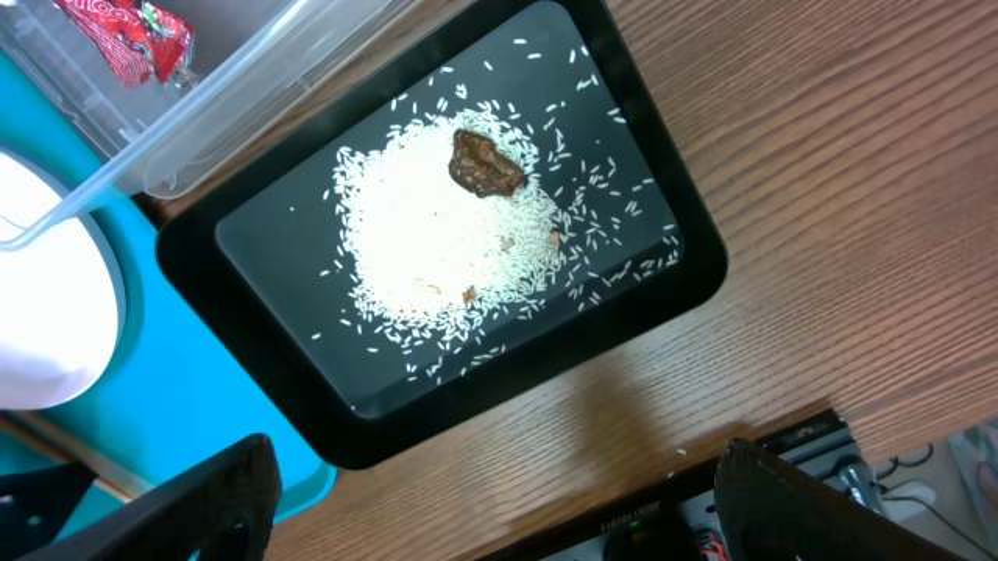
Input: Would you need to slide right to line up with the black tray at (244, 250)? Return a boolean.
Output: False
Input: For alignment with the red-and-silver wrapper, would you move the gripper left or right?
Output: Left.
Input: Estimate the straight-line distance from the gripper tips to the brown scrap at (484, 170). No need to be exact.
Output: 19 cm.
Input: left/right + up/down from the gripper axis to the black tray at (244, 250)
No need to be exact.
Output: 16 cm left, then 4 cm down.
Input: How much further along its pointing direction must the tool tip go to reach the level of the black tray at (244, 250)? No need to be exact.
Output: 22 cm.
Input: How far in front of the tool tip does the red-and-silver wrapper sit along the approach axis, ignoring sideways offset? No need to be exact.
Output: 18 cm.
